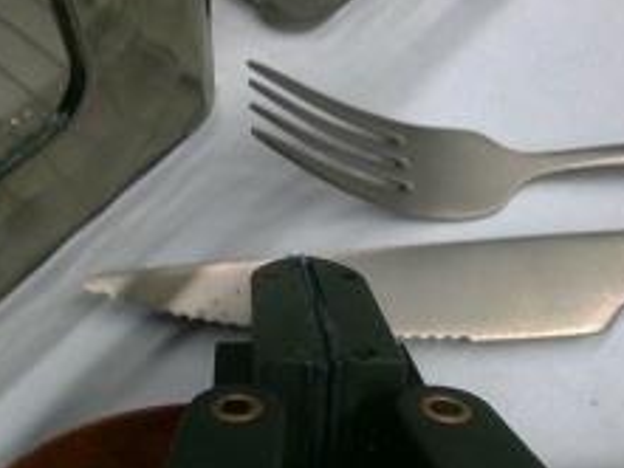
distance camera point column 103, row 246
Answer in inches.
4.7
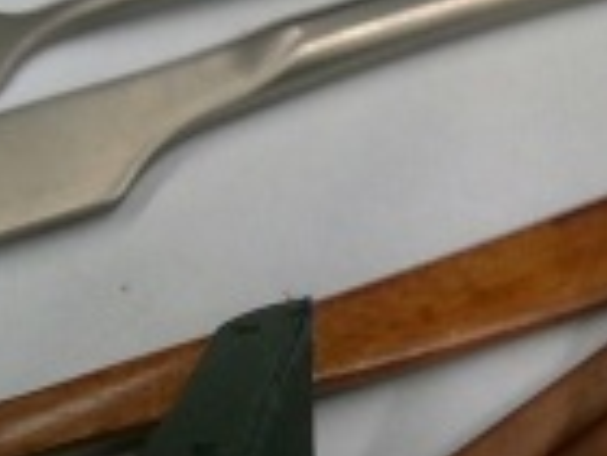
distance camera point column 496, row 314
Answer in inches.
4.8
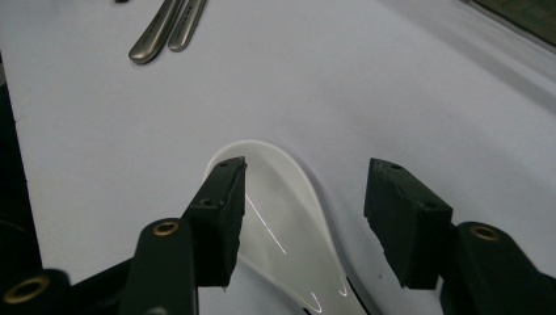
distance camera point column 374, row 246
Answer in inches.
4.5
